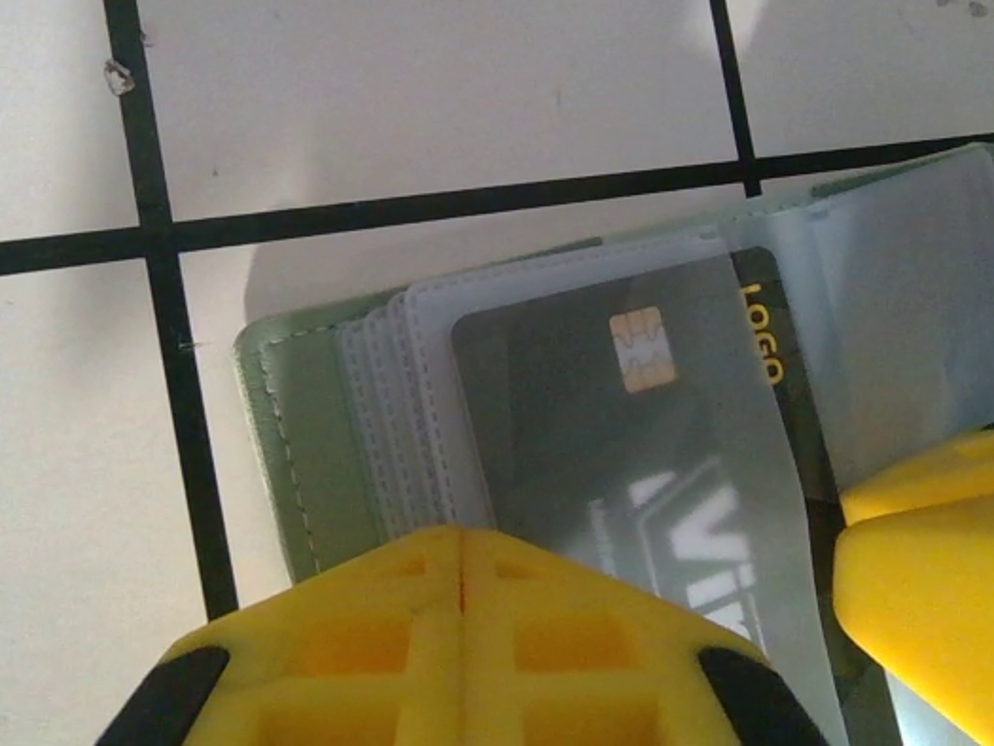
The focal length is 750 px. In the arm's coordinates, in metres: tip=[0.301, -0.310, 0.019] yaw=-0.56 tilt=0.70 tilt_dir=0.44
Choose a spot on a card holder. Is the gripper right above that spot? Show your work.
Card holder: at (294, 425)
Going straight down, the gripper lands at: (418, 550)
Gap right in the picture ≈ -0.017 m
Gap up in the picture ≈ 0.018 m
Picture right, in the arm's axes = (cos(yaw), sin(yaw)) = (cos(-0.56), sin(-0.56)) = (0.847, -0.531)
Picture up, in the arm's axes = (-sin(yaw), cos(yaw)) = (0.531, 0.847)
Move = gap right * picture right + gap up * picture up = -0.017 * (0.847, -0.531) + 0.018 * (0.531, 0.847) = (-0.005, 0.024) m
Target = tip + move = (0.301, -0.310) + (-0.005, 0.024) = (0.296, -0.286) m
Length of the move = sqrt((-0.005)^2 + 0.024^2) = 0.025 m
Lined up (within 0.02 m)? 0.025 >= 0.02, so no
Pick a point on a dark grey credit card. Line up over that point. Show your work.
Dark grey credit card: at (635, 425)
Going straight down, the gripper lands at: (418, 550)
Gap right in the picture ≈ 0.027 m
Gap up in the picture ≈ 0.017 m
Picture right, in the arm's axes = (cos(yaw), sin(yaw)) = (cos(-0.56), sin(-0.56)) = (0.847, -0.531)
Picture up, in the arm's axes = (-sin(yaw), cos(yaw)) = (0.531, 0.847)
Move = gap right * picture right + gap up * picture up = 0.027 * (0.847, -0.531) + 0.017 * (0.531, 0.847) = (0.032, 0.000) m
Target = tip + move = (0.301, -0.310) + (0.032, 0.000) = (0.333, -0.310) m
Length of the move = sqrt(0.032^2 + 0.000^2) = 0.032 m
Lined up already (within 0.02 m)? 0.032 >= 0.02, so no
